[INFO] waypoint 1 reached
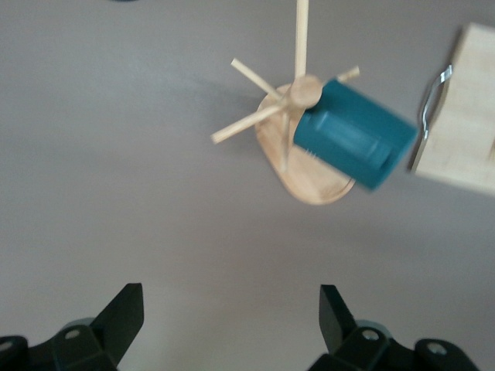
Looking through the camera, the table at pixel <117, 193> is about 55.5 centimetres away.
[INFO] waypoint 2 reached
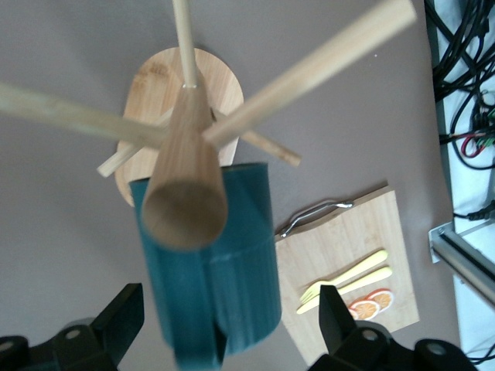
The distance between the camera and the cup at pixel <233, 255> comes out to 12.5 centimetres.
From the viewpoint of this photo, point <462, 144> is 44.6 centimetres away.
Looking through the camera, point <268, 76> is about 34.9 centimetres away.
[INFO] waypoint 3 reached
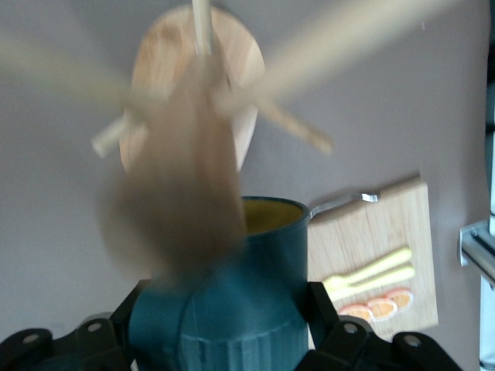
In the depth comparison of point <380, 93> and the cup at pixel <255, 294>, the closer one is the cup at pixel <255, 294>.
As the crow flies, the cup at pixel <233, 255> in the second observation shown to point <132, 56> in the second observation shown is 28.3 centimetres.
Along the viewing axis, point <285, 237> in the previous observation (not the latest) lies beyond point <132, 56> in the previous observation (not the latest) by 12.2 centimetres.
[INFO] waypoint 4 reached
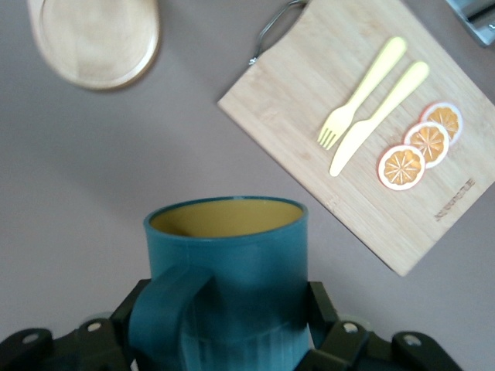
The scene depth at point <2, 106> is 34.6 centimetres.
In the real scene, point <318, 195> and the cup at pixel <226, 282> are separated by 27.8 centimetres, point to point.
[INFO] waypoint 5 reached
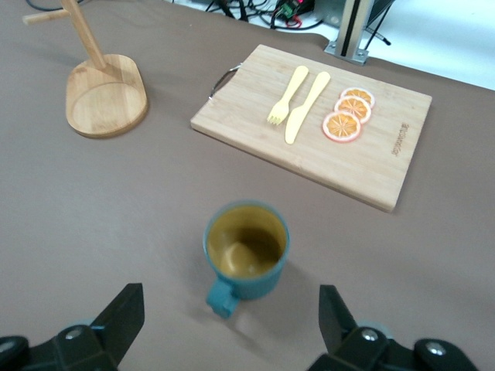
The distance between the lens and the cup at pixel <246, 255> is 37.1 centimetres.
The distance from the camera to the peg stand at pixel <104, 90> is 53.8 centimetres.
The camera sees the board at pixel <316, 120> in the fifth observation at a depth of 47.3 centimetres.
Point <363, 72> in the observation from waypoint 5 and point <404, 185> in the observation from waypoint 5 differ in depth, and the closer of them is point <404, 185> in the observation from waypoint 5.
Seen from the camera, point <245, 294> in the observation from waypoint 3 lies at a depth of 10.9 centimetres.
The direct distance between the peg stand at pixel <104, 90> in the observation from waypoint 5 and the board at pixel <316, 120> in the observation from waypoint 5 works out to 38.0 centimetres.
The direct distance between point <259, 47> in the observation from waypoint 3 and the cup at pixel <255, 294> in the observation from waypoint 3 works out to 26.2 centimetres.
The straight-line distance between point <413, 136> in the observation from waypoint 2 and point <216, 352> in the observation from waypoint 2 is 40.1 centimetres.
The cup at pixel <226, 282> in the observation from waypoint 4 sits 11.2 centimetres from the camera.
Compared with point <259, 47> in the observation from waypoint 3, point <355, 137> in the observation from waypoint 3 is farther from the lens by 6.2 centimetres.
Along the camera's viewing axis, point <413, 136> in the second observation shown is 41.5 centimetres out.
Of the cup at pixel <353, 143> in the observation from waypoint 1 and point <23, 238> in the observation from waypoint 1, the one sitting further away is point <23, 238> in the observation from waypoint 1.
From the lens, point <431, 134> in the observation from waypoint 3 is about 36.9 centimetres away.
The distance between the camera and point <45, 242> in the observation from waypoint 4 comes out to 36.6 centimetres.
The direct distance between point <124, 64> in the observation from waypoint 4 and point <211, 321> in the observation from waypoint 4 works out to 32.6 centimetres.
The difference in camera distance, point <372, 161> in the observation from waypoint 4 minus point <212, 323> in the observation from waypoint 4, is 25.6 centimetres.
